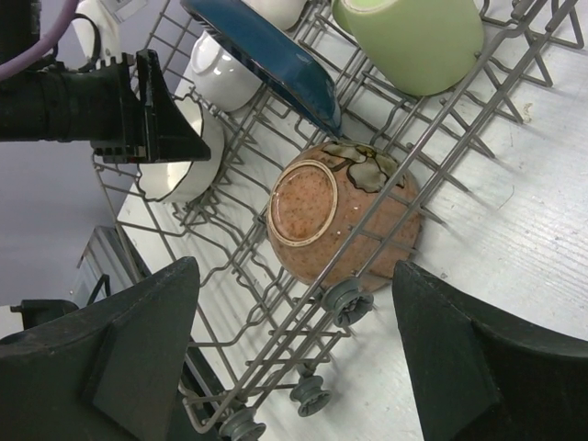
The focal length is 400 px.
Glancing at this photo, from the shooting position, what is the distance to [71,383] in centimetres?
6.7

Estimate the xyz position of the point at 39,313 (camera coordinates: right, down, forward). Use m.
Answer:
(-0.277, 0.102, 0.437)

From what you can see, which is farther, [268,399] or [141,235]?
[141,235]

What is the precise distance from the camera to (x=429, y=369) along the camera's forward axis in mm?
107

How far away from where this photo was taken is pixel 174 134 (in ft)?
1.28

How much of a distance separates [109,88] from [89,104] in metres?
0.02

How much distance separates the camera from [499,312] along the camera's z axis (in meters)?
0.09

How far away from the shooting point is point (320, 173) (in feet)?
0.95

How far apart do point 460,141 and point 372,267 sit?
0.364ft

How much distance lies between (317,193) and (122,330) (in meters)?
0.21

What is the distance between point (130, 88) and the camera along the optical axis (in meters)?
0.35

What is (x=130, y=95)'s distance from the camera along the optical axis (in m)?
0.35

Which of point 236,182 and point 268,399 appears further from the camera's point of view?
point 236,182

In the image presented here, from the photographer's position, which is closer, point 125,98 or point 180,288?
point 180,288

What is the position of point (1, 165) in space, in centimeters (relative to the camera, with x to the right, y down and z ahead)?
(-43.7, -8.2, 59.9)

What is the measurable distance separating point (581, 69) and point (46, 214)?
0.74 meters

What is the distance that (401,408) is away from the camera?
0.28 m
